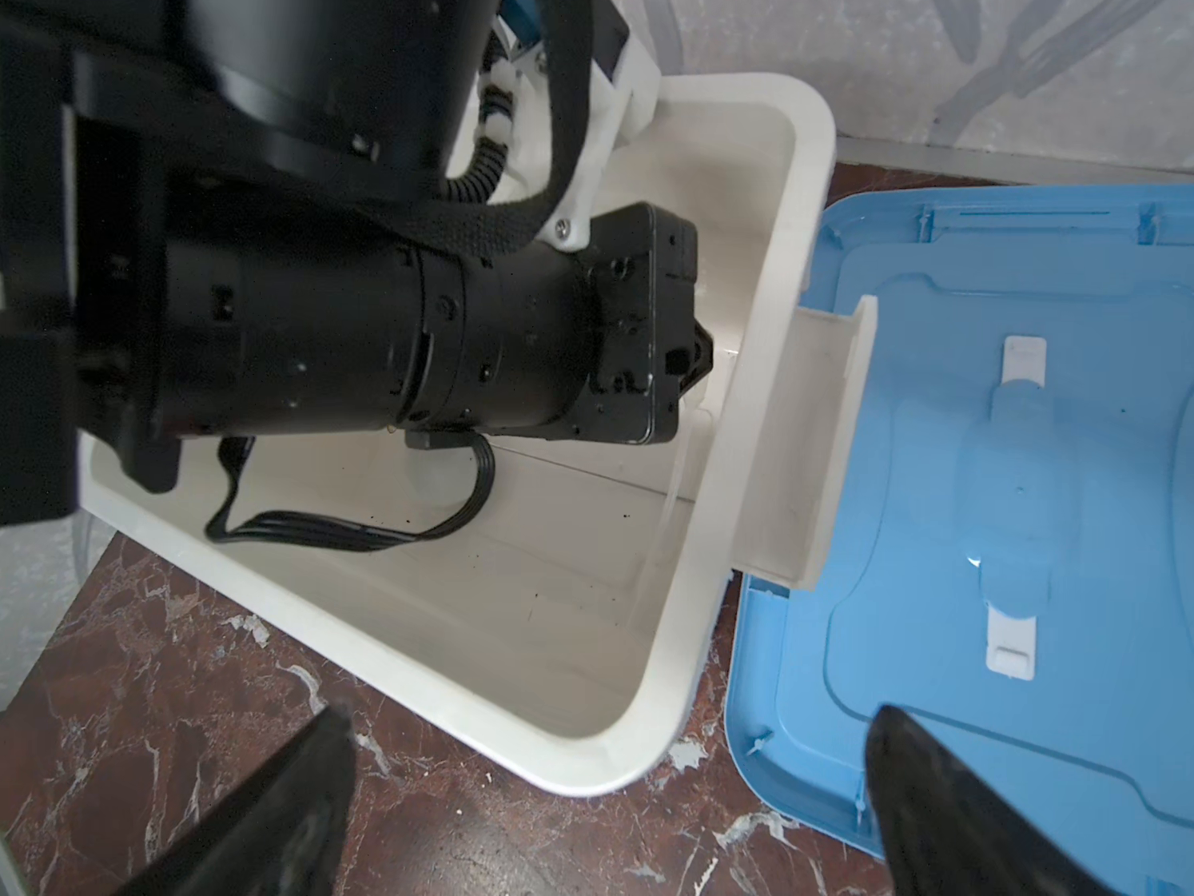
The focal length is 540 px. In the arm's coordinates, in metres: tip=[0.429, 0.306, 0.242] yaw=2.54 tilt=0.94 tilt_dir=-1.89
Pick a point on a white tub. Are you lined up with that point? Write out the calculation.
White tub: at (604, 766)
Where the gripper would land, going straight down: (674, 709)
Offset right in the image ~ -0.020 m
Offset up in the image ~ -0.012 m
Image right, in the arm's axes = (cos(yaw), sin(yaw)) = (cos(2.54), sin(2.54)) = (-0.824, 0.566)
Image up, in the arm's axes = (-sin(yaw), cos(yaw)) = (-0.566, -0.824)
Move = offset right * image right + offset up * image up = -0.020 * (-0.824, 0.566) + (-0.012) * (-0.566, -0.824) = (0.023, -0.001) m
New position = tip + move = (0.429, 0.306) + (0.023, -0.001) = (0.452, 0.305) m
Length of the move = sqrt(0.023**2 + (-0.001)**2) = 0.023 m
Lined up (within 0.02 m)? 0.023 >= 0.02, so no
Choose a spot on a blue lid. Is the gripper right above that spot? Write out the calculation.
Blue lid: at (1060, 519)
Where the gripper would land, going straight down: (674, 709)
Offset right in the image ~ 0.160 m
Offset up in the image ~ 0.072 m
Image right, in the arm's axes = (cos(yaw), sin(yaw)) = (cos(2.54), sin(2.54)) = (-0.824, 0.566)
Image up, in the arm's axes = (-sin(yaw), cos(yaw)) = (-0.566, -0.824)
Move = offset right * image right + offset up * image up = 0.160 * (-0.824, 0.566) + 0.072 * (-0.566, -0.824) = (-0.173, 0.031) m
New position = tip + move = (0.429, 0.306) + (-0.173, 0.031) = (0.256, 0.337) m
Length of the move = sqrt((-0.173)**2 + 0.031**2) = 0.176 m
Lined up (within 0.02 m)? 0.176 >= 0.02, so no
